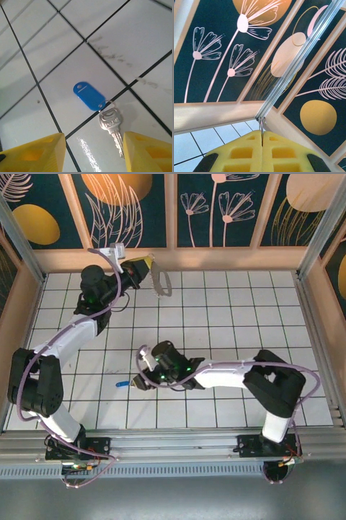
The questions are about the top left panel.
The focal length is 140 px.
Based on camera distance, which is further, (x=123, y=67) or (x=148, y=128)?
(x=123, y=67)

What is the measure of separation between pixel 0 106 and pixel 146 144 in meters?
0.253

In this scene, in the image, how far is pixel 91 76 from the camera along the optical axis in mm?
186

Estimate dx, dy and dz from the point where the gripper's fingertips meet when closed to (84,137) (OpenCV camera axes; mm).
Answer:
(-8, 24, 70)

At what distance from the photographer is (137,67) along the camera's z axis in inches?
6.38

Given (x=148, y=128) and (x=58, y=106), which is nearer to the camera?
(x=148, y=128)

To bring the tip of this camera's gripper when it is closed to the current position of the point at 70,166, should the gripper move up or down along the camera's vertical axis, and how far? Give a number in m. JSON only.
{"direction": "down", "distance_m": 0.055}

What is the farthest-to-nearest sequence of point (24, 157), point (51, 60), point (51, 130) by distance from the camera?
1. point (51, 60)
2. point (51, 130)
3. point (24, 157)

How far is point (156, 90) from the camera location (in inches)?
5.69

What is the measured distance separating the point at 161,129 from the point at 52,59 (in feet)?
0.592

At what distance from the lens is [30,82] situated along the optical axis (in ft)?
0.769

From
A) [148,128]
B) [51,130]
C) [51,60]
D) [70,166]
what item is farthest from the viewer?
[51,60]

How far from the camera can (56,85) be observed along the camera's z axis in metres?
0.208

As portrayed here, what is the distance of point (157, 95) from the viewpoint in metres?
0.143

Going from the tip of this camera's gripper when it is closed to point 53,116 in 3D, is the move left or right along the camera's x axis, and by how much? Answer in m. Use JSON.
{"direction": "left", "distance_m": 0.048}

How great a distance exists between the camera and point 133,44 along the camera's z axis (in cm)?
17.4

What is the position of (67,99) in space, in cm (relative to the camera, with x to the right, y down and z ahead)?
(-2.5, 1.8, 19.1)

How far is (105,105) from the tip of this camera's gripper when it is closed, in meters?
0.074

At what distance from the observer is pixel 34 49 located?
258mm

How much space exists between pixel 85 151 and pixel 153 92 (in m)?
0.098

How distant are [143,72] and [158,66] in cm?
1.7

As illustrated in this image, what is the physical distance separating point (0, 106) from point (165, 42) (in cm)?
27.1

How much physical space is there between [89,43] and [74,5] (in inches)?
3.74

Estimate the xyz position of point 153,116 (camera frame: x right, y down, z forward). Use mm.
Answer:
(67, 31, 138)

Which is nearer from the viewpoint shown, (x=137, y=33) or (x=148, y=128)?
(x=148, y=128)

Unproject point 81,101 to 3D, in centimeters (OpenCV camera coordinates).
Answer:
(-0.6, 2.0, 18.0)

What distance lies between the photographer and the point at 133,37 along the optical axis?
0.177 m
